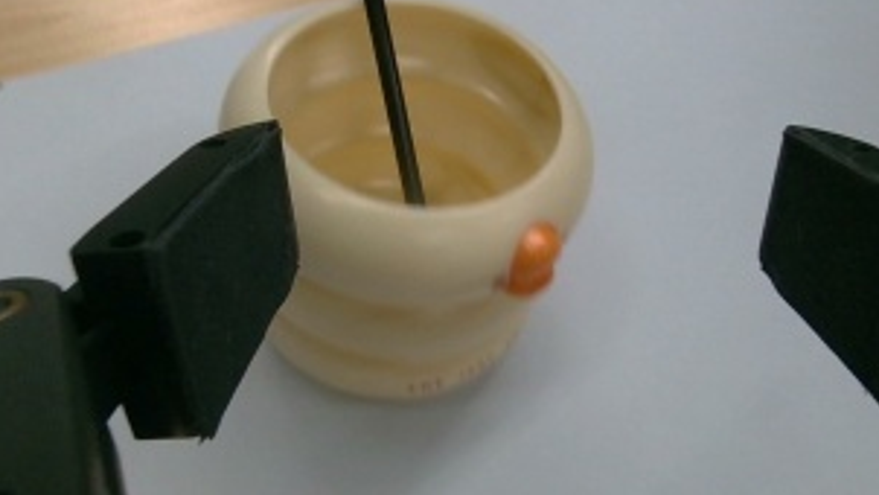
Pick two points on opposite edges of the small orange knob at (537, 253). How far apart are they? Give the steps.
True span ≈ 1.9 cm
Edges: (520, 295), (549, 225)
Span in pixels = √((549 − 520)² + (295 − 225)²) = 76 px
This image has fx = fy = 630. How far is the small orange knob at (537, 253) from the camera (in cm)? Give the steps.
Distance from the camera = focal length × true span ÷ span in pixels = 630 × 1.9 ÷ 76 = 15.8 cm
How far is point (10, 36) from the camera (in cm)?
30.3
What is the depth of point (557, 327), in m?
0.249
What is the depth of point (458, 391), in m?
0.226
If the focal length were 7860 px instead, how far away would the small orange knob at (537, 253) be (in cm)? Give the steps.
Distance from the camera = focal length × true span ÷ span in pixels = 7860 × 1.9 ÷ 76 = 196.5 cm
